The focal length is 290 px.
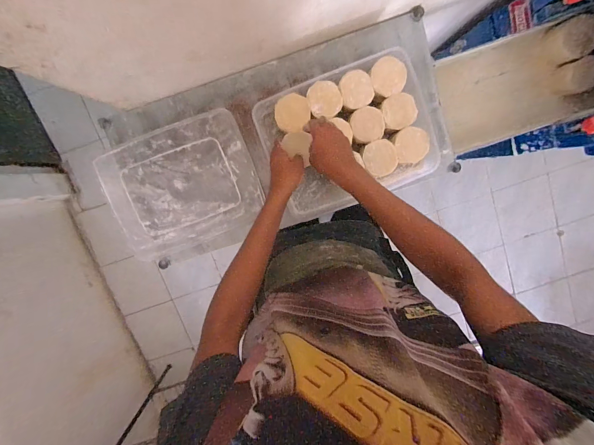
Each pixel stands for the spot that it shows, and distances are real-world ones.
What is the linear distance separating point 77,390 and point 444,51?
6.144 ft

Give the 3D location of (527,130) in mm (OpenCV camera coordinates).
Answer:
(653, -261, 818)

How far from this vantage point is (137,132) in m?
0.696

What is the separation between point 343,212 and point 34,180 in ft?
4.614

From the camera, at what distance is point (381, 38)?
68.2 centimetres

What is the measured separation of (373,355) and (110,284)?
1.645 m

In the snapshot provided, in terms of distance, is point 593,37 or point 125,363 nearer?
point 593,37

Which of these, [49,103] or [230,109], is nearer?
[230,109]

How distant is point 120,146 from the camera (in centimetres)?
69.6

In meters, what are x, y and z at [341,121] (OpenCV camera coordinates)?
(0.100, -0.226, 0.647)

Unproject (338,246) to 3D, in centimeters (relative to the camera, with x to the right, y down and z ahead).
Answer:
(8.8, 5.1, 62.0)

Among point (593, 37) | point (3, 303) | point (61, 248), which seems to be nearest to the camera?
point (593, 37)

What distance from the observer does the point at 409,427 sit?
22.5 centimetres

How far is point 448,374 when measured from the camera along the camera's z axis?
262mm

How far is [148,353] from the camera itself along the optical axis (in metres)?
1.575

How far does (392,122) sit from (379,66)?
0.122 meters

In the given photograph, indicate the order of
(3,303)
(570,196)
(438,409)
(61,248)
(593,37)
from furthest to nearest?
(570,196) > (61,248) > (3,303) > (593,37) > (438,409)

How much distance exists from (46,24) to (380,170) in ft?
1.969

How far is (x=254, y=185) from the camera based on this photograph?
717mm

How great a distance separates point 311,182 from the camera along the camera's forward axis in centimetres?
73.1

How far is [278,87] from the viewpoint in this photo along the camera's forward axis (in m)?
0.690

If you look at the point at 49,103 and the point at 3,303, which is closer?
the point at 3,303

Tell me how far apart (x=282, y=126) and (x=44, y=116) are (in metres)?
1.475
